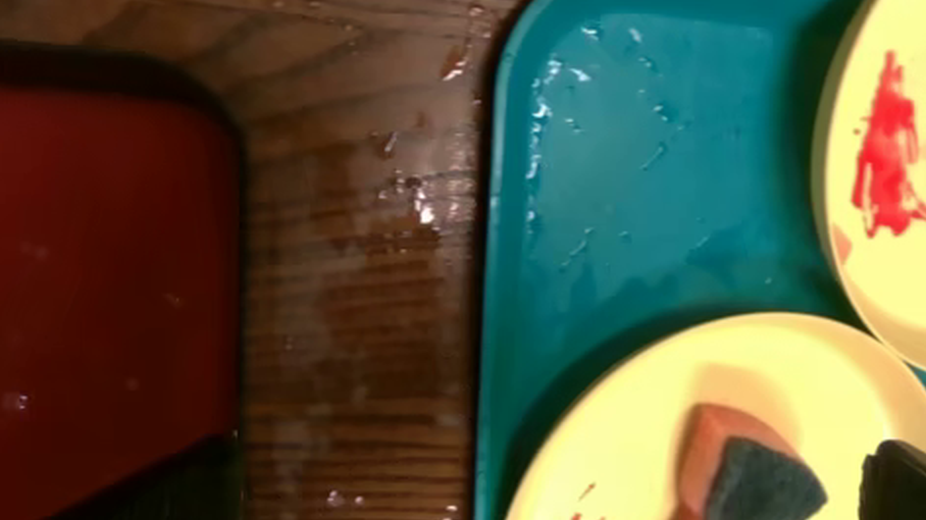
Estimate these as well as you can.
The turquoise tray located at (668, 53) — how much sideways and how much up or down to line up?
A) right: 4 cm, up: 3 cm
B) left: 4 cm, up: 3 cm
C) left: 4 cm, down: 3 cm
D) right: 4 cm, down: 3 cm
A
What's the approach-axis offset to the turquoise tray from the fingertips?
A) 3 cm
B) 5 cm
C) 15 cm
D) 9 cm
C
